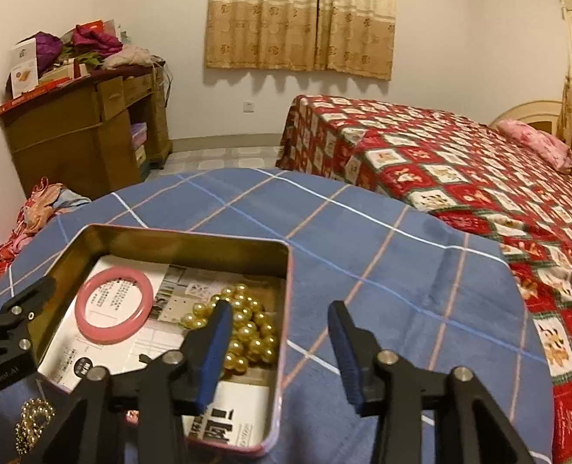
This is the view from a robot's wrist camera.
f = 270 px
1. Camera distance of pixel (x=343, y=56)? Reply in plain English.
Close to 173.6 centimetres.
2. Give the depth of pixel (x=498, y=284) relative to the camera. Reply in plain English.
20.1 centimetres or so.
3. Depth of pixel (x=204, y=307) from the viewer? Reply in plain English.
18.3 centimetres from the camera.
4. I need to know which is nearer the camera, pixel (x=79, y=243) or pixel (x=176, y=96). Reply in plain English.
Looks like pixel (x=79, y=243).
